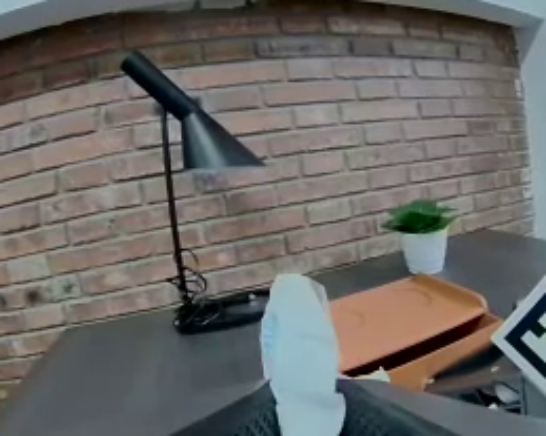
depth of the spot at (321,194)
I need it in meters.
about 0.782 m
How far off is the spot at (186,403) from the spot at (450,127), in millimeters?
about 937 mm
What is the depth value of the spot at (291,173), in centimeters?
about 76.4 cm
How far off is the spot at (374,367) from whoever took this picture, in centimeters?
about 30.2 cm
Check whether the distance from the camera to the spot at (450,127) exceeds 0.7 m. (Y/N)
Y
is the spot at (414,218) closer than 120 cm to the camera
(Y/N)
Y
